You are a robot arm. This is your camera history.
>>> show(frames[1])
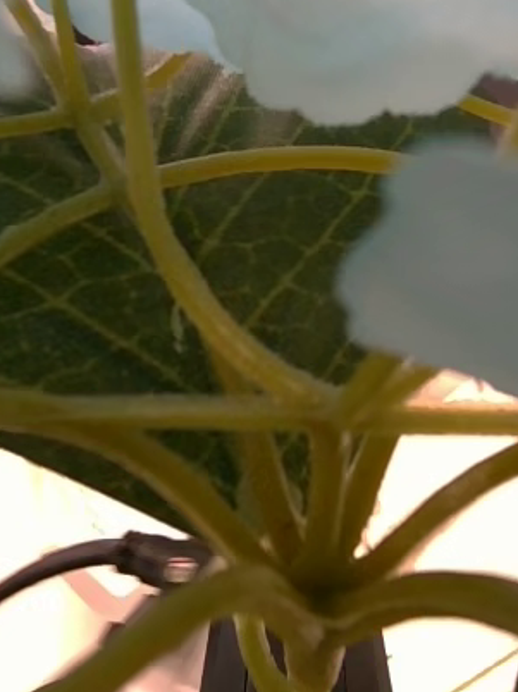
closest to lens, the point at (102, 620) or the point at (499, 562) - the point at (499, 562)
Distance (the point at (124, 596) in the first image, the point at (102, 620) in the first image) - 6.3 cm
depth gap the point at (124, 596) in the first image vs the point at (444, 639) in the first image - 9.0 cm
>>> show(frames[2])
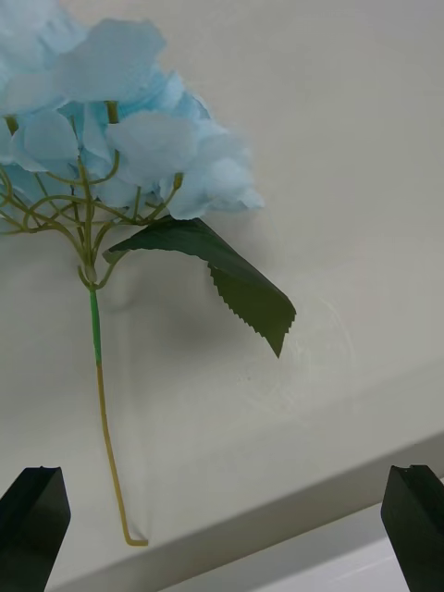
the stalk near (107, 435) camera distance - 22.1 cm
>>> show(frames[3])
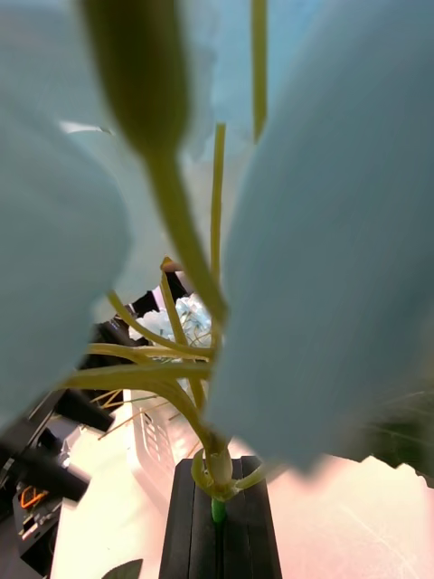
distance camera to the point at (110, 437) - 78.7 cm
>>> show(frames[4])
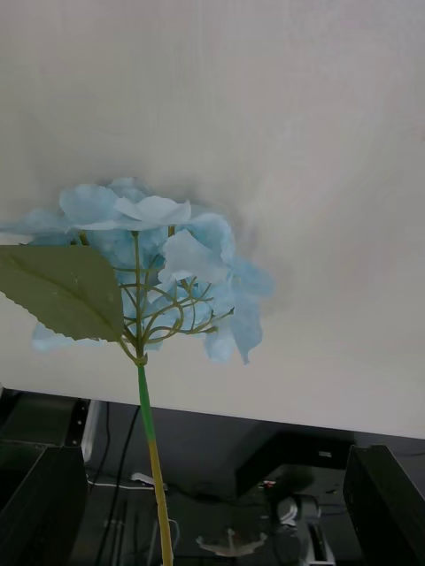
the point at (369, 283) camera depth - 27.4 cm
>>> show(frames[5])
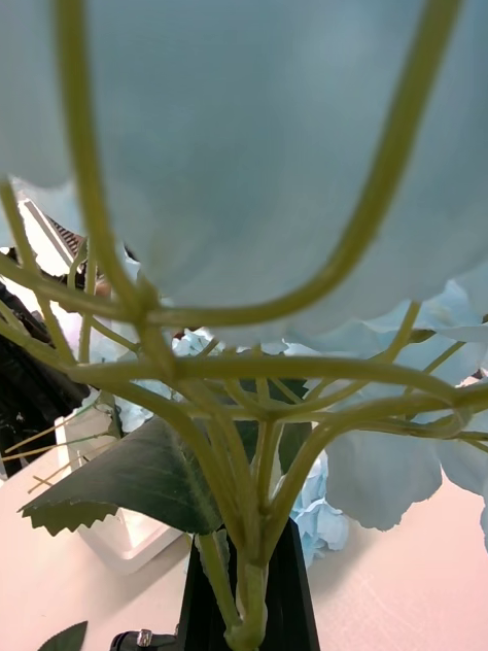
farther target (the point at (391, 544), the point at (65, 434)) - the point at (65, 434)
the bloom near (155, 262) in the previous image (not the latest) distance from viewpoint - 23.7 cm
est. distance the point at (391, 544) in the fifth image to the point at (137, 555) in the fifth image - 29.5 cm
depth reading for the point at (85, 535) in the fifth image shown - 46.8 cm
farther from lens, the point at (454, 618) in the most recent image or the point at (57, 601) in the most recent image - the point at (57, 601) in the most recent image
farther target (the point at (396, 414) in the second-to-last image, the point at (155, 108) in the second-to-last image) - the point at (396, 414) in the second-to-last image
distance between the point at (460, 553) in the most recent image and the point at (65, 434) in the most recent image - 54.5 cm
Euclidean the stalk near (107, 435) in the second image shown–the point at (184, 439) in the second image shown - 4.7 cm
